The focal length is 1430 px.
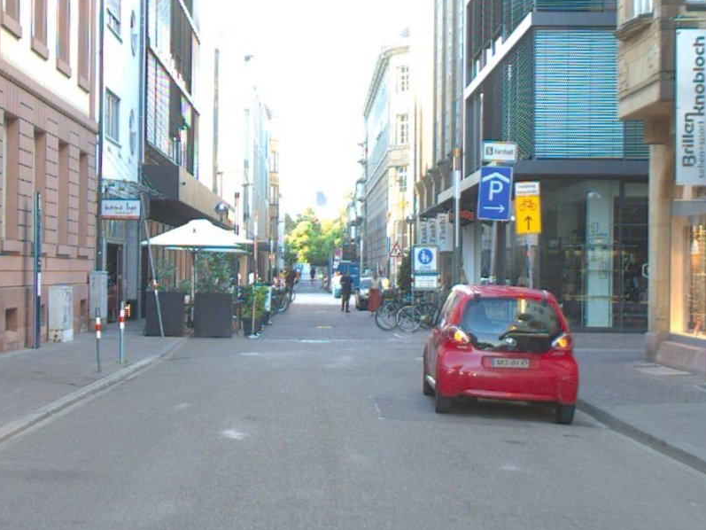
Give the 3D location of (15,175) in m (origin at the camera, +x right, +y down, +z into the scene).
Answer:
(-6.23, -1.58, 26.10)

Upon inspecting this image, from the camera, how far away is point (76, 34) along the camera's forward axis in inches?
1283

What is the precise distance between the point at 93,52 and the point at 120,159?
5750 millimetres

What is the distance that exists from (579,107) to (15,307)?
17.0 m

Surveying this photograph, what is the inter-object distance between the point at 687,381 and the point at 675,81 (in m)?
4.23

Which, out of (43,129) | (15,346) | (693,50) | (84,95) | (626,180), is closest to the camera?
(693,50)

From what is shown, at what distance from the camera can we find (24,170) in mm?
26444

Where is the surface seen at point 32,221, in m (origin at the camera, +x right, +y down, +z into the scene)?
(-6.19, -0.81, 27.27)

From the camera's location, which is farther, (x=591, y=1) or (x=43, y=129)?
(x=591, y=1)

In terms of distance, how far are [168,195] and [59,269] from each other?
556 inches

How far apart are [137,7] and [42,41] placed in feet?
49.4

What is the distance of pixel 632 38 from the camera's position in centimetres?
2326

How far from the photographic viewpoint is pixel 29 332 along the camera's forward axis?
27.0 m

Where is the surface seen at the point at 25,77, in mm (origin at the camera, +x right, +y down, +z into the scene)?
(-6148, -3344, 26504)

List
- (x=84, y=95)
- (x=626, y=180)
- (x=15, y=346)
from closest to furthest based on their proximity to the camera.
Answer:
1. (x=15, y=346)
2. (x=84, y=95)
3. (x=626, y=180)

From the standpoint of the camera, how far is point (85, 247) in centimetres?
3425

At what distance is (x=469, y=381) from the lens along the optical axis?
640 inches

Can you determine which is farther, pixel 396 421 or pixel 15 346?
pixel 15 346

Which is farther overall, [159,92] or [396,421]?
[159,92]

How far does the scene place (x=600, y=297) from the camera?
37361 millimetres

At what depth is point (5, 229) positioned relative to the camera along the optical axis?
25.9 m

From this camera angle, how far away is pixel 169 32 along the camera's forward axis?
5142cm

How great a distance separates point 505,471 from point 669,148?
43.4ft
